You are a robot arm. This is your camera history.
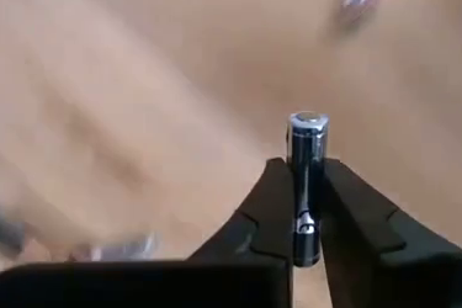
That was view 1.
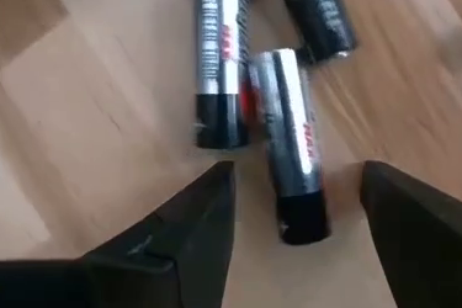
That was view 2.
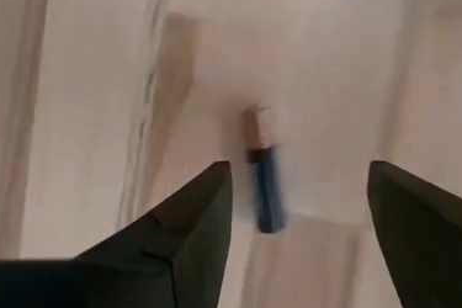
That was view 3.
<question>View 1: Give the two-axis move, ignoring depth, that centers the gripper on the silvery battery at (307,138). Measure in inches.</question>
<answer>0.1 left, 0.7 up</answer>
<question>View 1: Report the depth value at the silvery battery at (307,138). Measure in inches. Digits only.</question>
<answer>3.6</answer>
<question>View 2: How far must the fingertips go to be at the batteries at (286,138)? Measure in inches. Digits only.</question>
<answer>0.6</answer>
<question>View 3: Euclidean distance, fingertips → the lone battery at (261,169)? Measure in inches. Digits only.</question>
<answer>1.6</answer>
